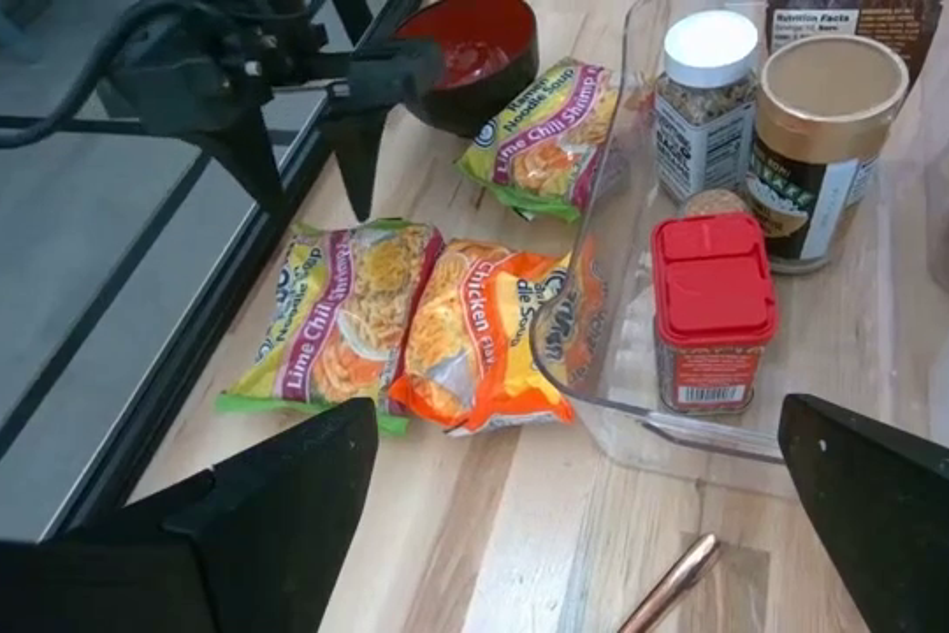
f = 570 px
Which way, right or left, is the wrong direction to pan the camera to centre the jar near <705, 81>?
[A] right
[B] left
[B] left
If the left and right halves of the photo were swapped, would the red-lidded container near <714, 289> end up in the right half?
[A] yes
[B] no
[B] no
